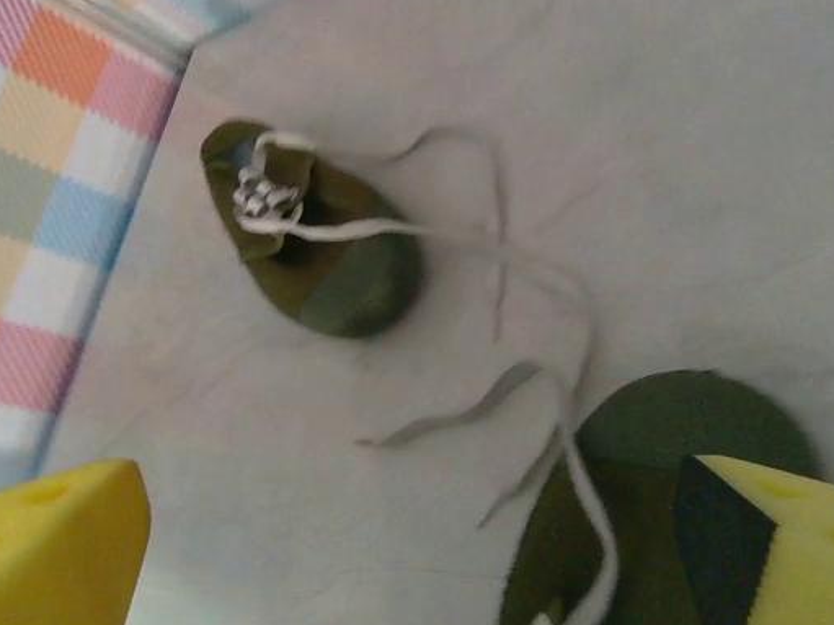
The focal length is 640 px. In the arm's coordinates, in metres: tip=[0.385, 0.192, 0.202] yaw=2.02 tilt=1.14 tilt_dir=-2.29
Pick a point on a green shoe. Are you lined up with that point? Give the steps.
Green shoe: pixel (345, 289)
Where the gripper would land if lowered vertically: (769, 565)
Error right in the image ≈ -0.173 m
Error up in the image ≈ 0.150 m
Image right, in the arm's axes = (cos(yaw), sin(yaw)) = (cos(2.02), sin(2.02)) = (-0.434, 0.901)
Image up, in the arm's axes = (-sin(yaw), cos(yaw)) = (-0.901, -0.434)
Move = error right * image right + error up * image up = -0.173 * (-0.434, 0.901) + 0.150 * (-0.901, -0.434) = (-0.060, -0.221) m
Goal = tip + move = (0.385, 0.192) + (-0.060, -0.221) = (0.325, -0.029) m
Length of the move = sqrt((-0.060)^2 + (-0.221)^2) = 0.229 m
Lined up (within 0.02 m)? 0.229 >= 0.02, so no
